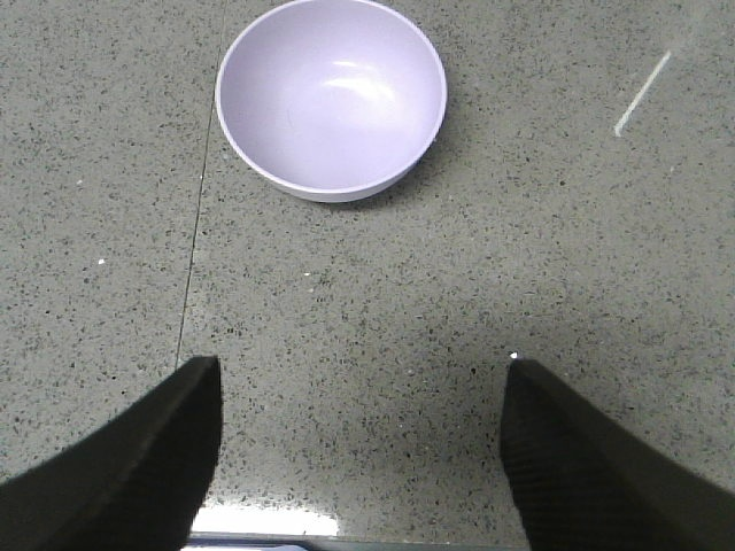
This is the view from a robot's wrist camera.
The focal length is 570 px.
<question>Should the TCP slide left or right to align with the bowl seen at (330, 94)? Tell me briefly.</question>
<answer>Compared with the jaws, the bowl seen at (330, 94) is off to the left.</answer>
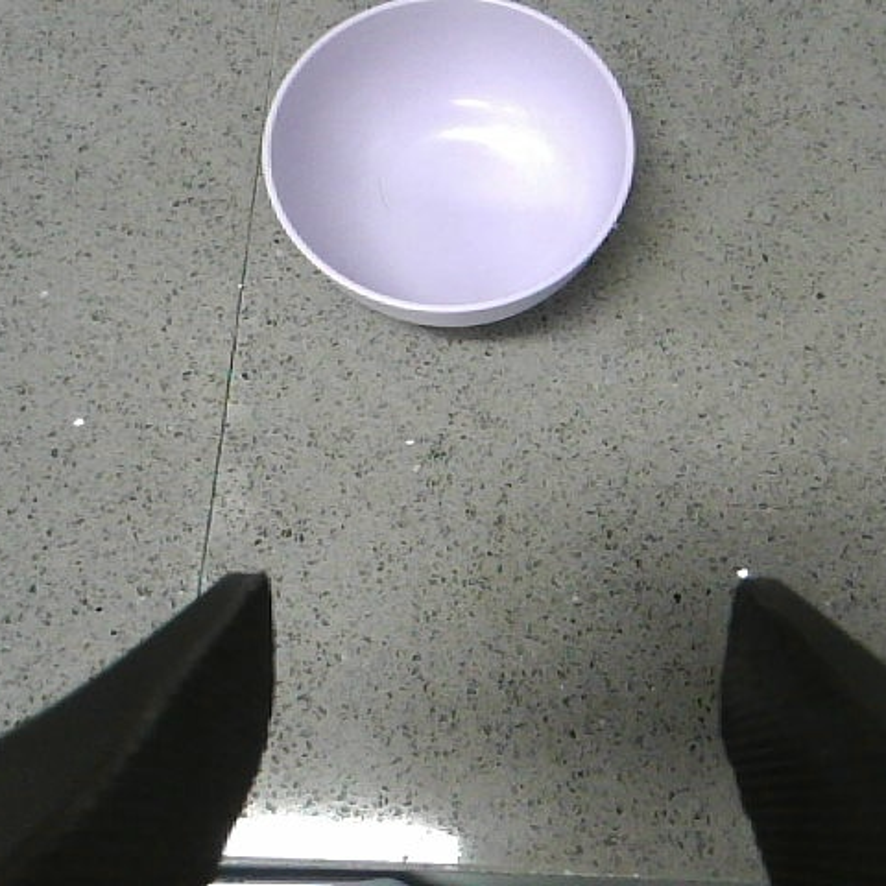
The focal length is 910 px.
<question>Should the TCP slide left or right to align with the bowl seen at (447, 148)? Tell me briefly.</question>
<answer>Compared with the jaws, the bowl seen at (447, 148) is off to the left.</answer>
